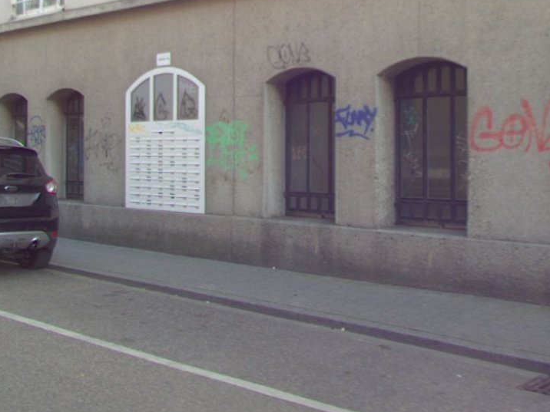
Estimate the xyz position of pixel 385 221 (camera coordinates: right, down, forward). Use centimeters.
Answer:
(122, 16, 841)

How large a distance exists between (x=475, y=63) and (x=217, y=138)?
3808 millimetres

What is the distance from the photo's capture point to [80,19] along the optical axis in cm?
1198

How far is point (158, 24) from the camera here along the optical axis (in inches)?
423

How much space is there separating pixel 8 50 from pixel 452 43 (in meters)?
8.97

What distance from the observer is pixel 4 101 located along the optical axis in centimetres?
1400

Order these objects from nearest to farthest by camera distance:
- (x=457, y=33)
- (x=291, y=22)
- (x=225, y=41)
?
(x=457, y=33) → (x=291, y=22) → (x=225, y=41)

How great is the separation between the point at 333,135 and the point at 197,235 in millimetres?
2288

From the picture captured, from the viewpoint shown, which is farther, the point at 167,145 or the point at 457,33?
the point at 167,145

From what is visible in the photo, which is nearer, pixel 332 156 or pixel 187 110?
pixel 332 156

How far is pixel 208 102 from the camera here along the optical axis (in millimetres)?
10110

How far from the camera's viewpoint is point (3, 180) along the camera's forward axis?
918cm

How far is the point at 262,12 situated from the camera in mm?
9372

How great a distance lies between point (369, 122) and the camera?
8.35 meters

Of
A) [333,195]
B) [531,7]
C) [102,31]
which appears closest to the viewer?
[531,7]

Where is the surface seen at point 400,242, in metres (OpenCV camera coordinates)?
(1.35, 0.37, 8.20)

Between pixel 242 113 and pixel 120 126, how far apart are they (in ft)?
8.48

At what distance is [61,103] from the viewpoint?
13.0 metres

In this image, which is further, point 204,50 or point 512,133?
point 204,50

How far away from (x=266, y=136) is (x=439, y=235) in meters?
2.66

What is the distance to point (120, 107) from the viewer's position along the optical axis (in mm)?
11474

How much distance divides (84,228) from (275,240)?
4.05 meters

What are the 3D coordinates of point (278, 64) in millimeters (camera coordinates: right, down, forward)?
(54, -1679, 9216)
